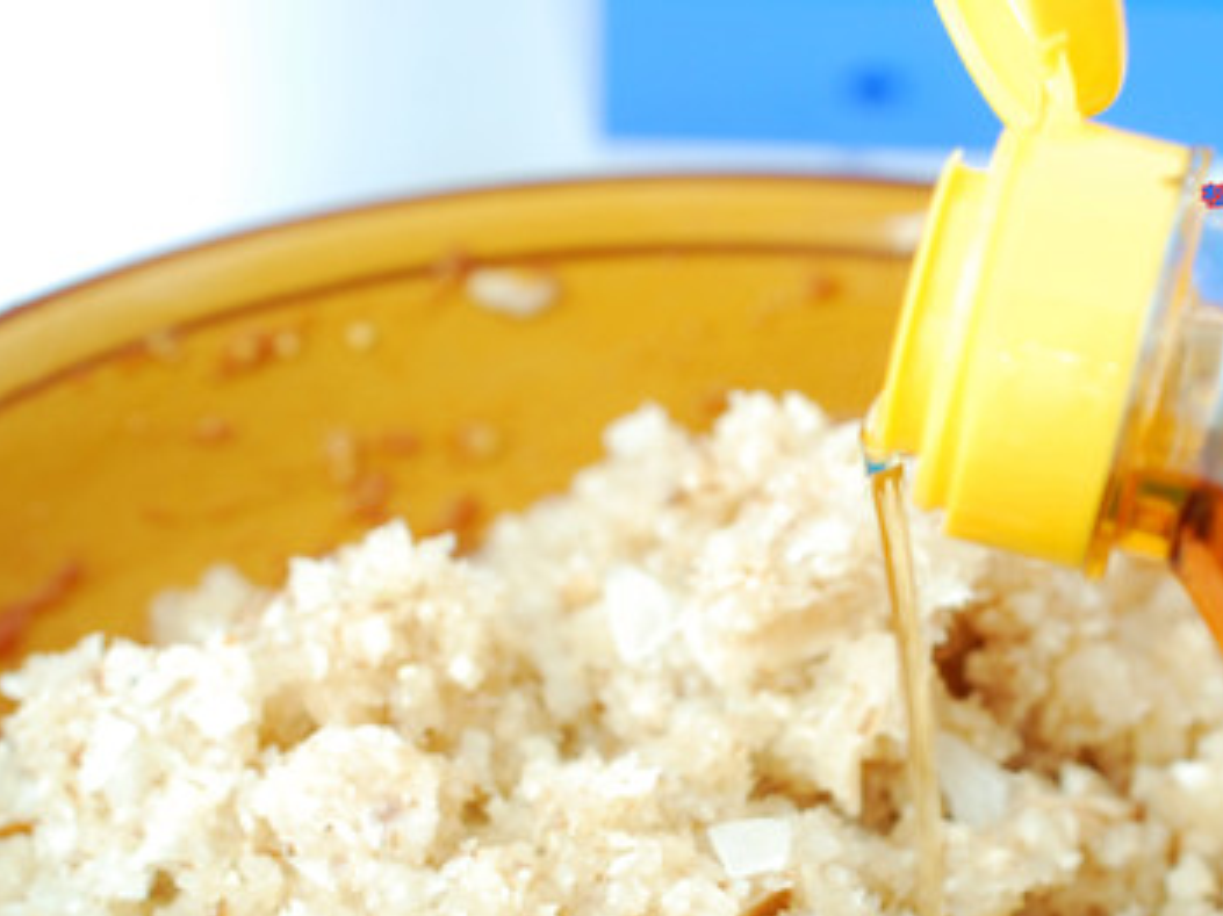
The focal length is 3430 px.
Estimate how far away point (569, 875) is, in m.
0.386
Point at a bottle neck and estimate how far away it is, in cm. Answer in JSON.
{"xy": [1172, 412], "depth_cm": 31.7}
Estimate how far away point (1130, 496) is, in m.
0.321
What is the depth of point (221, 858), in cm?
40.0
